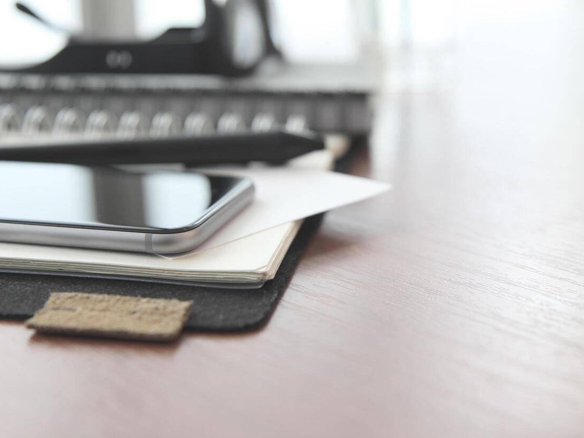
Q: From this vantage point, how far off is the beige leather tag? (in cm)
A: 25.2
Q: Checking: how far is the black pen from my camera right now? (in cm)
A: 35.6
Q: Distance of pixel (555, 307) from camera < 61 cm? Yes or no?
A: Yes
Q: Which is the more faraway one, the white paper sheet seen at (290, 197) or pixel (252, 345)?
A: white paper sheet seen at (290, 197)
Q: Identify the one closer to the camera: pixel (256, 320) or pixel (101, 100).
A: pixel (256, 320)
